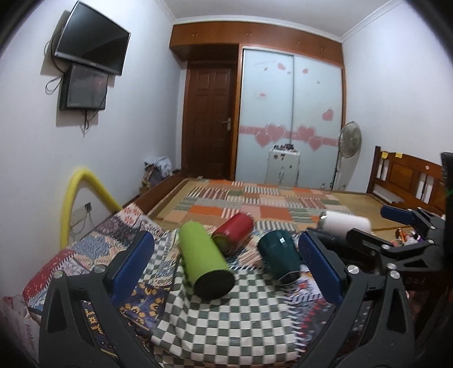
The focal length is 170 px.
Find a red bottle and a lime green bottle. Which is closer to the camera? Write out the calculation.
Red bottle: at (234, 233), depth ~ 33.7 cm
Lime green bottle: at (204, 261), depth ~ 23.2 cm
Comparison: 23.2 < 33.7
Answer: lime green bottle
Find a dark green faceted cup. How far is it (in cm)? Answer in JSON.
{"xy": [279, 259], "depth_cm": 25.2}
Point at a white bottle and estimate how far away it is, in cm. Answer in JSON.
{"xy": [343, 223], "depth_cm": 32.5}
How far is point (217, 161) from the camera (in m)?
2.894
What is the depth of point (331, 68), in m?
1.751
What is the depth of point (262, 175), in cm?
230.0
